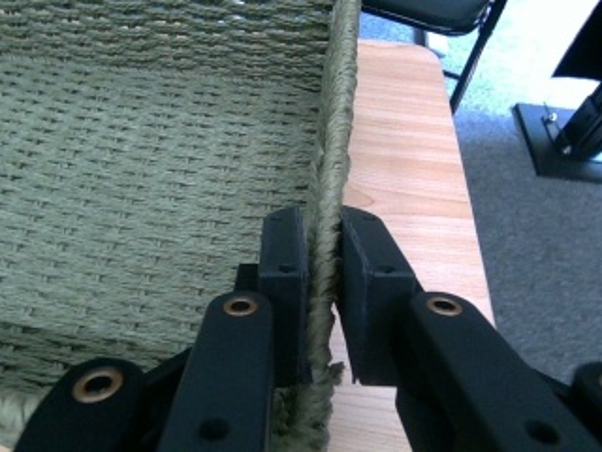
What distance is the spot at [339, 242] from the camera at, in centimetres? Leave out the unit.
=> 9.6
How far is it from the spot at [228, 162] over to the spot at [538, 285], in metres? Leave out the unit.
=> 0.914
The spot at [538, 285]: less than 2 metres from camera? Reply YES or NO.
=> YES
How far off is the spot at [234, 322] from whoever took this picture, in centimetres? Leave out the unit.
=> 6.9
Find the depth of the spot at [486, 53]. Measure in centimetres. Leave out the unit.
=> 146.7
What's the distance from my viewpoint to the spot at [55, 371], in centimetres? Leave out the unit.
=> 17.8
